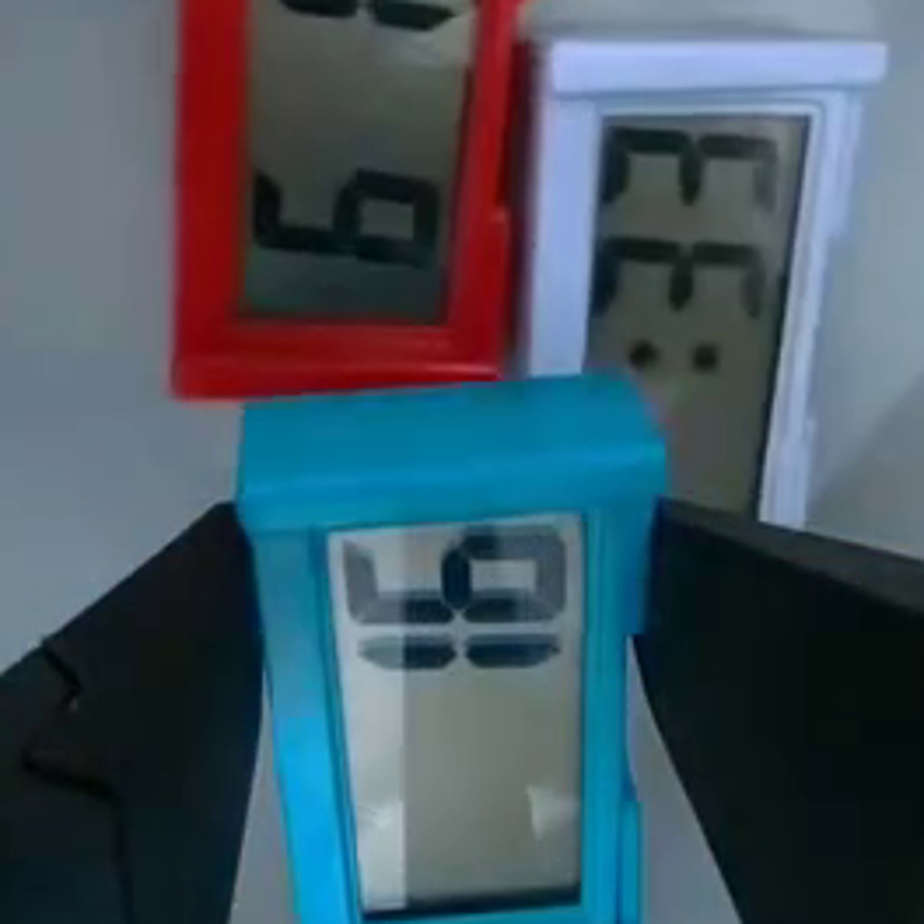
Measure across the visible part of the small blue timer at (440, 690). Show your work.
Real size ≈ 3.0 cm
Opposite edges: (276, 701), (625, 679)
Apparent size = √((625 − 276)² + (701 − 679)²) = 350 px
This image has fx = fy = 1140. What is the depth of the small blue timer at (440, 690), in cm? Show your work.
Depth = focal length × real size ÷ apparent size = 1140 × 3.0 ÷ 350 = 9.8 cm
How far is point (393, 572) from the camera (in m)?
0.096
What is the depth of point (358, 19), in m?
0.108
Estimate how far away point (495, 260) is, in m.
0.116
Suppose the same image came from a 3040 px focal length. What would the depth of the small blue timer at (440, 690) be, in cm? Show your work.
Depth = focal length × real size ÷ apparent size = 3040 × 3.0 ÷ 350 = 26.1 cm
